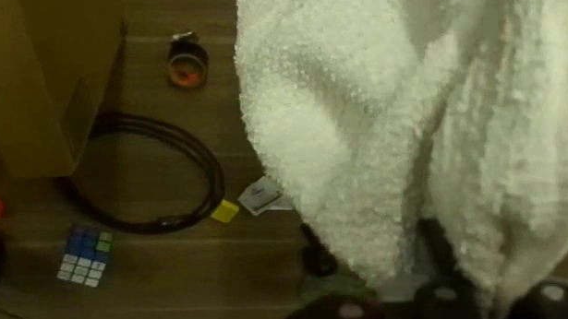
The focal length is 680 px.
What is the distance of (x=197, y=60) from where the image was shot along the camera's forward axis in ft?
2.611

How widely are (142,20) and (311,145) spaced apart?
0.636m

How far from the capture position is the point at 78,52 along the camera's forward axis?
60.3 cm

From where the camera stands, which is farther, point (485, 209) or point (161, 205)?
point (161, 205)

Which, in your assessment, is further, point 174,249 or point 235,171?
point 174,249

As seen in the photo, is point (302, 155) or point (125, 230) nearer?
point (302, 155)

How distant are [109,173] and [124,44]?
20.7 centimetres

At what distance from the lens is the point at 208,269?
3.471 ft

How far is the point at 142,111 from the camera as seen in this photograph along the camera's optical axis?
85.8 centimetres

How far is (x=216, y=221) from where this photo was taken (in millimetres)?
987

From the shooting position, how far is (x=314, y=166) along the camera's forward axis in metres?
0.180

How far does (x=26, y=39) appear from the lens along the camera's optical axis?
493 mm

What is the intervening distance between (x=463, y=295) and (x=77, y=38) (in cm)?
53.5

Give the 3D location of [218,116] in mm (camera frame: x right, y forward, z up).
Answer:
(-81, 862, 54)

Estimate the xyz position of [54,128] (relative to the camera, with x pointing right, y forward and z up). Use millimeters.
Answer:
(-178, 547, 24)

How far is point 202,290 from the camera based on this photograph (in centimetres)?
109.2

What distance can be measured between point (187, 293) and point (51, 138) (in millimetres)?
591

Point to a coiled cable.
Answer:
[215,179]

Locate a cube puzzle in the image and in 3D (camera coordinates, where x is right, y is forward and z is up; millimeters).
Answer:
(84, 258), at (-278, 974, -140)
